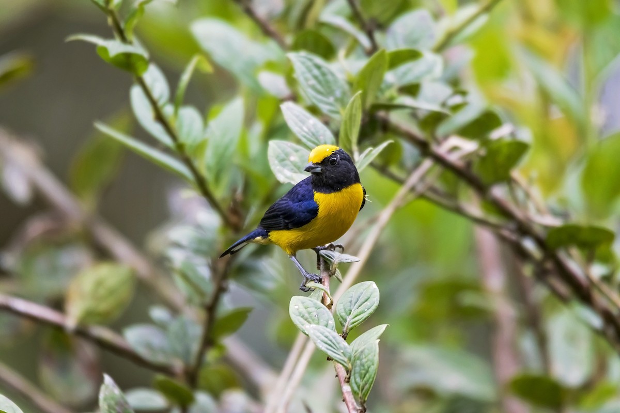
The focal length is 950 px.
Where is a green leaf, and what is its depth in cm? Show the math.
Location: (148, 152)
Opposite edges: (95, 123), (192, 177)
Apparent span = sqrt((192 - 95)**2 + (177 - 123)**2) = 111 px
Actual span ~ 7.2 cm
Depth = focal length * actual span / apparent span = 950 * 7.2 / 111 = 61.6 cm
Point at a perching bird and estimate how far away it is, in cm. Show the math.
Location: (312, 208)
Opposite edges: (222, 256), (353, 164)
Apparent span = sqrt((353 - 222)**2 + (256 - 164)**2) = 160 px
Actual span ~ 9.1 cm
Depth = focal length * actual span / apparent span = 950 * 9.1 / 160 = 54.0 cm
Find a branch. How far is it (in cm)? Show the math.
Location: (172, 132)
Opposite edges: (107, 10), (233, 229)
Apparent span = sqrt((233 - 107)**2 + (229 - 10)**2) = 253 px
Actual span ~ 16.3 cm
Depth = focal length * actual span / apparent span = 950 * 16.3 / 253 = 61.2 cm
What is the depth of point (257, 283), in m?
0.69
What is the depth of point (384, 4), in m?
0.66
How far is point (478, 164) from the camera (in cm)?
66.6
